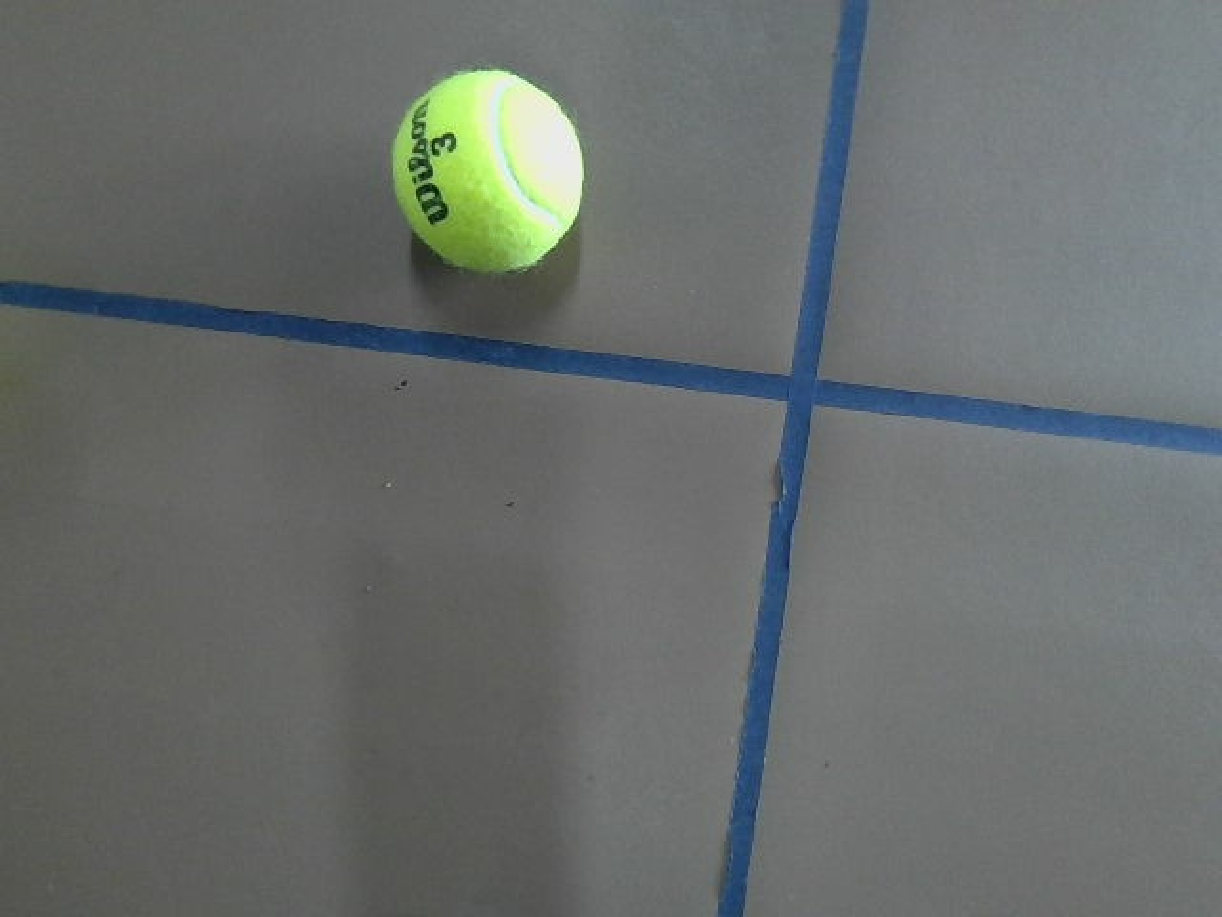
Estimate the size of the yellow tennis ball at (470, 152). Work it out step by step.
Actual span: about 6.4 cm
Endpoints: (418, 100), (557, 239)
Span in pixels = sqrt((557 - 418)^2 + (239 - 100)^2) = 197 px
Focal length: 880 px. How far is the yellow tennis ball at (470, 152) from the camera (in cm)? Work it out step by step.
Depth = focal length * actual span / span in pixels = 880 * 6.4 / 197 = 28.6 cm
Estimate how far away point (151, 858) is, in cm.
36.9
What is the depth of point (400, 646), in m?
0.36
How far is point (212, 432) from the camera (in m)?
0.36
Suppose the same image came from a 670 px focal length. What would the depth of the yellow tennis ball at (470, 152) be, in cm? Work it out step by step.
Depth = focal length * actual span / span in pixels = 670 * 6.4 / 197 = 21.8 cm
